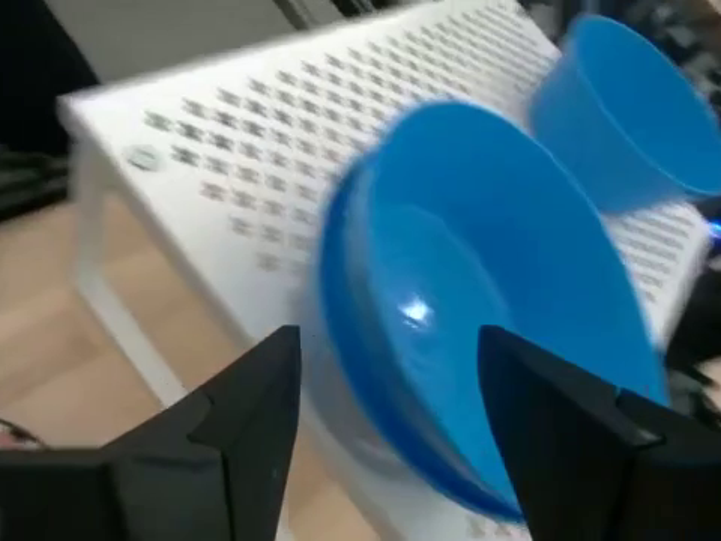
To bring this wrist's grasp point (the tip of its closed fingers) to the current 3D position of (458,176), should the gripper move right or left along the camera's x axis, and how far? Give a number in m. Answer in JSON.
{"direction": "right", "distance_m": 0.036}

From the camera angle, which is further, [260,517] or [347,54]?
[347,54]

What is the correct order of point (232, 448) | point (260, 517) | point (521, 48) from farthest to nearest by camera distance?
point (521, 48)
point (260, 517)
point (232, 448)

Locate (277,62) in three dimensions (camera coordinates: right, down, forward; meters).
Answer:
(-0.039, -0.098, 0.225)

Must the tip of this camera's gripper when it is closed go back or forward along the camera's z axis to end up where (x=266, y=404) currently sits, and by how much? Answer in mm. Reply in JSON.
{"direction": "back", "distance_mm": 35}

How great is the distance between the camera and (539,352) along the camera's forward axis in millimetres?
90

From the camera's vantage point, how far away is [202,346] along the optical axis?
0.312 metres

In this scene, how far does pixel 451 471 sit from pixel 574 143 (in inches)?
8.84

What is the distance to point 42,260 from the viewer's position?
281mm

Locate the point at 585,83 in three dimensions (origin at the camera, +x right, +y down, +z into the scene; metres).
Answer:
(0.125, -0.105, 0.276)

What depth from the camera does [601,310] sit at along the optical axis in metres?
0.206

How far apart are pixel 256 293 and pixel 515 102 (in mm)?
230

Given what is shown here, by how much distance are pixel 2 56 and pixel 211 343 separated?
26.6 centimetres

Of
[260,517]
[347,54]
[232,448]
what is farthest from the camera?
[347,54]

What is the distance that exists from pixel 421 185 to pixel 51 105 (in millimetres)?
291

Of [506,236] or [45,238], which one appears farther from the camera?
[45,238]

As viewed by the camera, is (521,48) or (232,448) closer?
(232,448)

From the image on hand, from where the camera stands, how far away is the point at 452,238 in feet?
0.704

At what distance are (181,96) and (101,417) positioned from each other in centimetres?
18.3

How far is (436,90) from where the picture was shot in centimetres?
28.0

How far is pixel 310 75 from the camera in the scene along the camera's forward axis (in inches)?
9.22

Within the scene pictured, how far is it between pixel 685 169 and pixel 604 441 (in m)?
0.320

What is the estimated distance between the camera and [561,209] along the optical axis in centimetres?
21.1

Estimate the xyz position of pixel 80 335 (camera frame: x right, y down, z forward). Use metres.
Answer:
(-0.164, 0.038, 0.274)

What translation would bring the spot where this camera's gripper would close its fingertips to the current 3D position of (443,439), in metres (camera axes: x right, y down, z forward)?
(0.017, 0.025, 0.017)

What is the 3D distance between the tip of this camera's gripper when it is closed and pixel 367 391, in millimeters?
31

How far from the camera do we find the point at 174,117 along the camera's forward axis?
0.186 m
